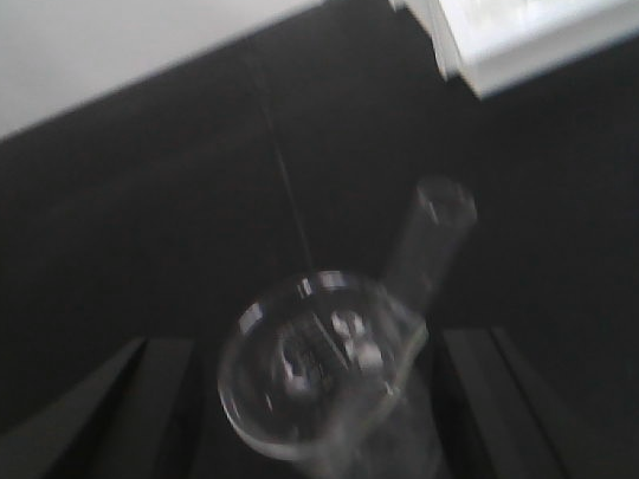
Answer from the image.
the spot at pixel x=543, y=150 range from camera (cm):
40.1
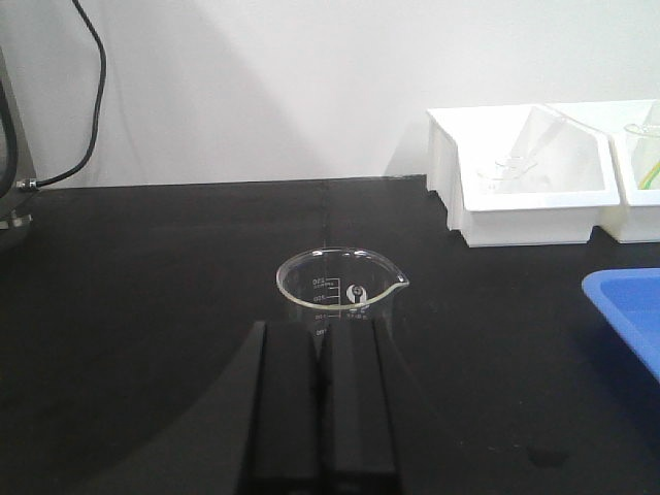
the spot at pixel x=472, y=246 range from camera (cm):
56.2
